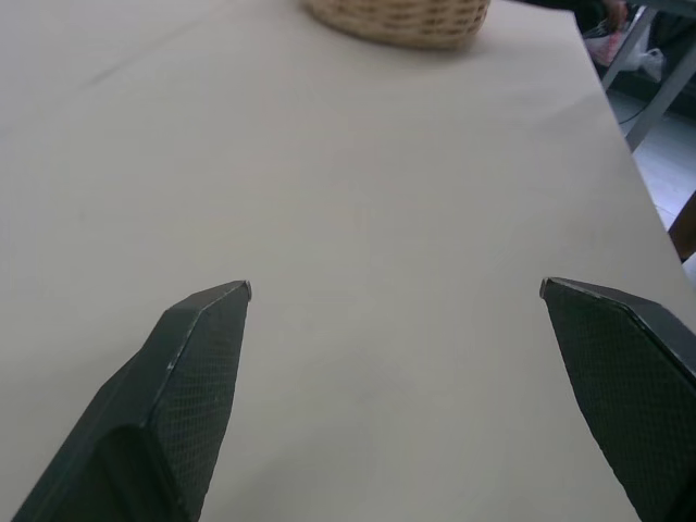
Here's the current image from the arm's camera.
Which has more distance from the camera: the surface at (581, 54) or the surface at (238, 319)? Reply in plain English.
That would be the surface at (581, 54).
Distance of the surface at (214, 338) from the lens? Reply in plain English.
It's roughly 8 centimeters from the lens.
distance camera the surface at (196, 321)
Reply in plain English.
7 centimeters or so.
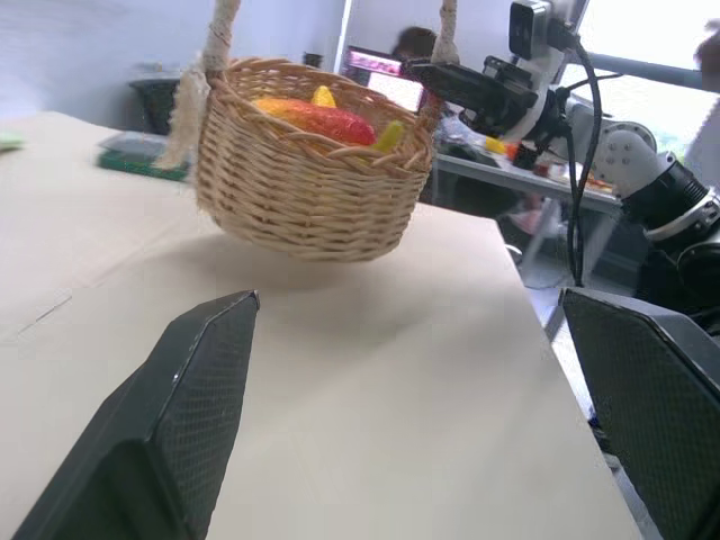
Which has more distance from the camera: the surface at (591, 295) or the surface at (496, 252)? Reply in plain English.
That would be the surface at (496, 252).
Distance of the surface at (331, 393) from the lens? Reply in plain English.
It's roughly 28 centimeters from the lens.
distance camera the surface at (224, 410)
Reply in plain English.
8 centimeters or so.
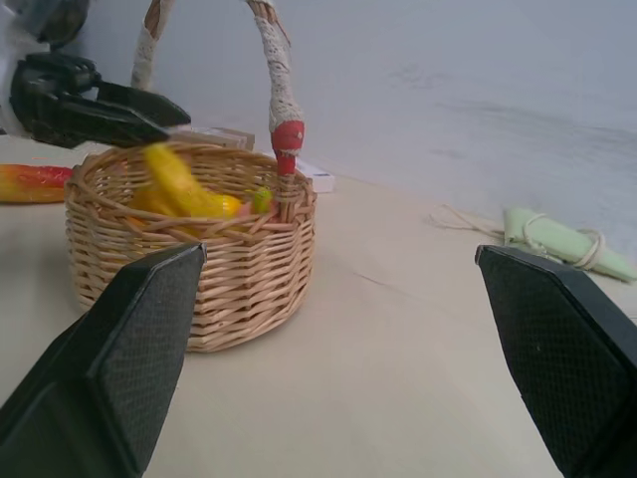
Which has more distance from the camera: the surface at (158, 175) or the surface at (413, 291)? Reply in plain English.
That would be the surface at (413, 291).
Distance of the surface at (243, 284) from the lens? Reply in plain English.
It's roughly 26 centimeters from the lens.
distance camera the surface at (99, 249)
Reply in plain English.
24 centimeters or so.
